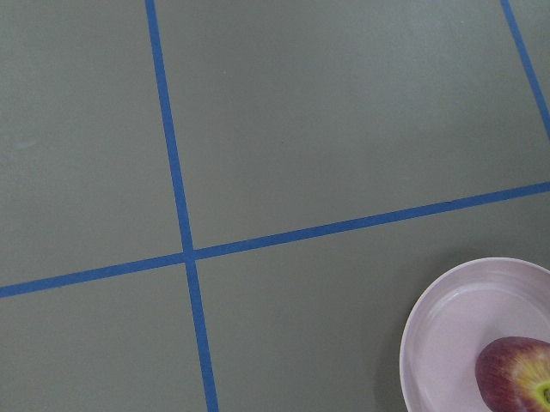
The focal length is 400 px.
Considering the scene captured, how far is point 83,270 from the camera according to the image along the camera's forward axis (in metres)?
0.383

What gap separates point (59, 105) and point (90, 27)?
3.74 inches

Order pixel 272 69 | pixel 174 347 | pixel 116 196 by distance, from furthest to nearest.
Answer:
pixel 272 69 → pixel 116 196 → pixel 174 347

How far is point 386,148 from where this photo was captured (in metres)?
0.421

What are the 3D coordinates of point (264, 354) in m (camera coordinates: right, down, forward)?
(-0.010, 0.138, 0.375)

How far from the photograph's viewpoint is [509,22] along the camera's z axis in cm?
45.9

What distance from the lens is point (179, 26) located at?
440mm

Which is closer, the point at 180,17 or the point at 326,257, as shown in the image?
the point at 326,257

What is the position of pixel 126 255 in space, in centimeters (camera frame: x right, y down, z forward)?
(-14.4, 4.6, 38.8)

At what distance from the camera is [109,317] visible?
0.376 m

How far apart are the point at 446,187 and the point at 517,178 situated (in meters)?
0.079

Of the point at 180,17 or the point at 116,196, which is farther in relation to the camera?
the point at 180,17

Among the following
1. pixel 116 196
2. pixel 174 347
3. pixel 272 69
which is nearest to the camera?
pixel 174 347

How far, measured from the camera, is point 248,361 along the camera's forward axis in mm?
373

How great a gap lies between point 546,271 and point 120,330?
0.405 m

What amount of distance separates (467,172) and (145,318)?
14.03 inches

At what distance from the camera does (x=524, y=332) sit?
0.384 m

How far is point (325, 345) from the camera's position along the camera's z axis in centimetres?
37.9

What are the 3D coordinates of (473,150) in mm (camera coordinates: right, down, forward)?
(212, -61, 425)

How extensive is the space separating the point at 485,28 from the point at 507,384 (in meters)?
0.378

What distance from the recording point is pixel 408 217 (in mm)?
407

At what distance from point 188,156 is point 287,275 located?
0.157 meters
